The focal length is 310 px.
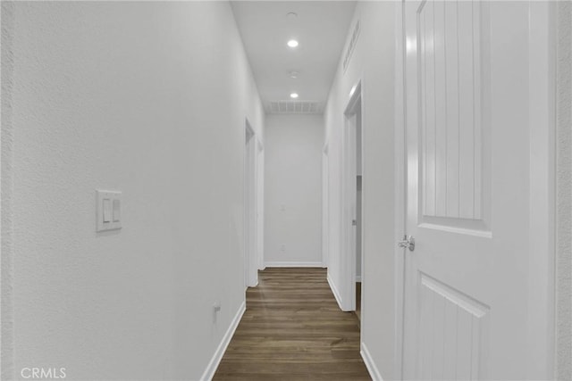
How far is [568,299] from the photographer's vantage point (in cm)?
58

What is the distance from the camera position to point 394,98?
59.2 inches

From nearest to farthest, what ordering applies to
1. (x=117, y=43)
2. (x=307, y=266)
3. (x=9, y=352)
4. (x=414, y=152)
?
(x=9, y=352)
(x=117, y=43)
(x=414, y=152)
(x=307, y=266)

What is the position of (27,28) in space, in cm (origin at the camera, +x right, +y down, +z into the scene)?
(-52, -32, 61)

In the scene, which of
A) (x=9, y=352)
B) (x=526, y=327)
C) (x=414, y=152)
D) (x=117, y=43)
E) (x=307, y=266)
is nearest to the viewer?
(x=9, y=352)

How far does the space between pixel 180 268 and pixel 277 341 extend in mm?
1394

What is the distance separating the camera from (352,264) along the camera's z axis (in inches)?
127

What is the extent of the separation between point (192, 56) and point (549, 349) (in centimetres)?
176

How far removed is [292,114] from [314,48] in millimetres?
2204

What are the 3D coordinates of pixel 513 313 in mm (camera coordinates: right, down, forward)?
(532, 289, 720)

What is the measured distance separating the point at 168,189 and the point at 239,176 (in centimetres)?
172

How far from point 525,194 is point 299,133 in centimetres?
486

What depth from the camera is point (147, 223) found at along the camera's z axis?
1127mm

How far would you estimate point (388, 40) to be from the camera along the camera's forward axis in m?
1.63

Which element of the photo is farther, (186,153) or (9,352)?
(186,153)

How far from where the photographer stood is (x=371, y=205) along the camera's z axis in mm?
2018

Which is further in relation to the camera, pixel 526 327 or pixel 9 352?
pixel 526 327

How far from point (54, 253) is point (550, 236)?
3.42 feet

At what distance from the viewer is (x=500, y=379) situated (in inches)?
30.4

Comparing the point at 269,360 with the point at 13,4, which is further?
the point at 269,360

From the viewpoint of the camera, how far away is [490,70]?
0.81 m

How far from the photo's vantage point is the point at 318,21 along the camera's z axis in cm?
275

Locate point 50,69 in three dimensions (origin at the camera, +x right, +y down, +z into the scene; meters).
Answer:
(-0.51, -0.27, 0.67)
